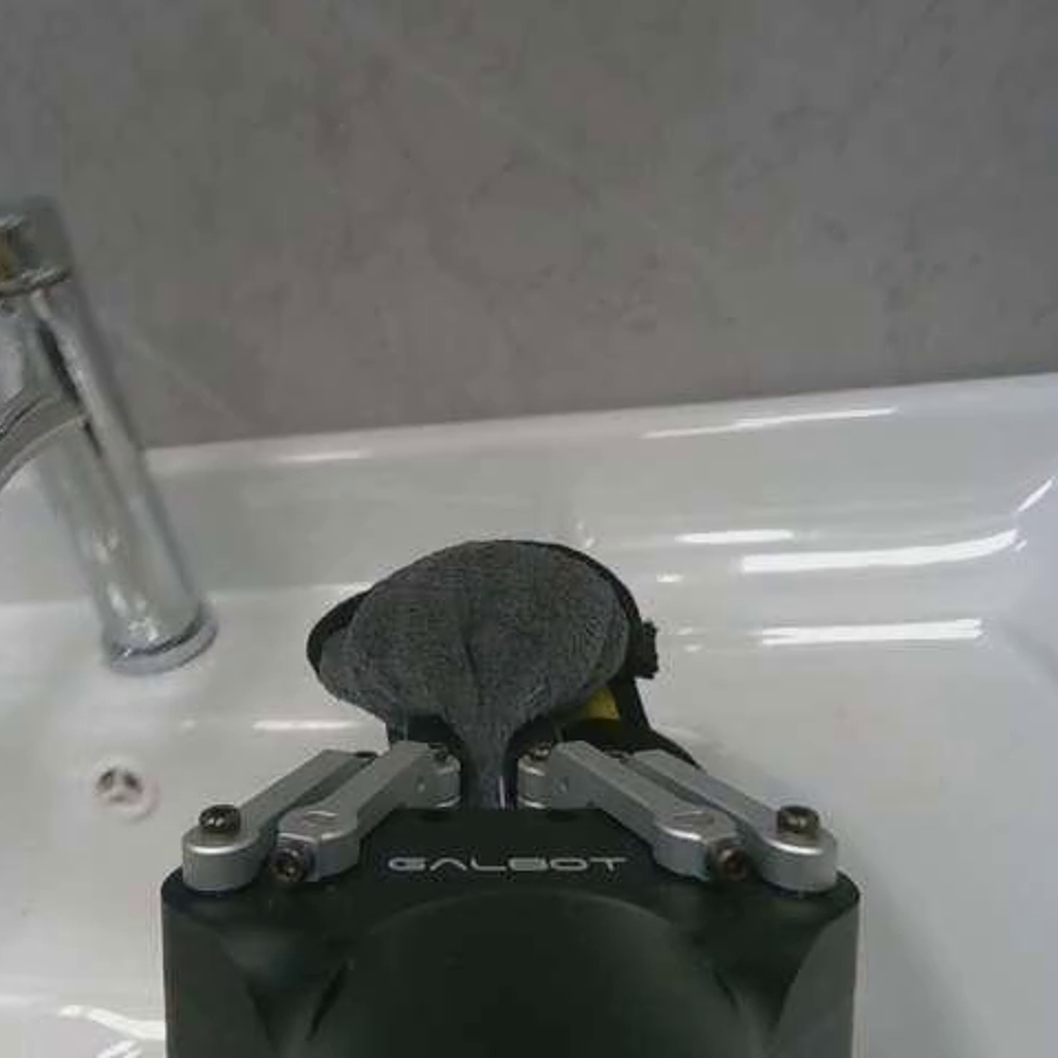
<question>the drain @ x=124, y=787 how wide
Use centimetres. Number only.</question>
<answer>2.6</answer>
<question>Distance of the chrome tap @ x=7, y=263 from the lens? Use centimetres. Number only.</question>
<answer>28.1</answer>
